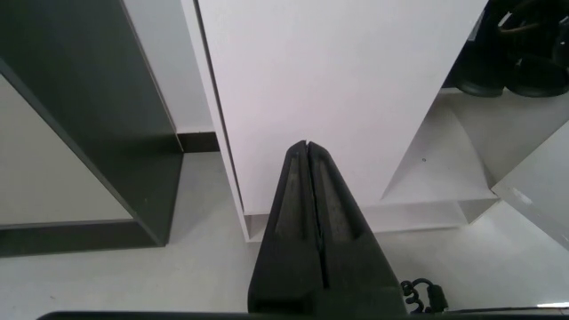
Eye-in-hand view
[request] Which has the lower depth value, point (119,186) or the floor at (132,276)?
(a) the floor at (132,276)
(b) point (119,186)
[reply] (b)
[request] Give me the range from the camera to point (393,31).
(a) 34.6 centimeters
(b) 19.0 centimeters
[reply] (b)
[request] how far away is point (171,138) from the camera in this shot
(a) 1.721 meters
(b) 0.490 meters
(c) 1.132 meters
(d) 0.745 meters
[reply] (b)
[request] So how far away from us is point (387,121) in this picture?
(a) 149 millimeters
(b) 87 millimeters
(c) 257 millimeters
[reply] (c)
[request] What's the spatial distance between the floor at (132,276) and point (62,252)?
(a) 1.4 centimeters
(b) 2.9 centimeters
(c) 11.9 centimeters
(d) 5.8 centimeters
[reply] (c)
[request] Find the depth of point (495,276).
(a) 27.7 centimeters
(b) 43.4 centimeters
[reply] (b)
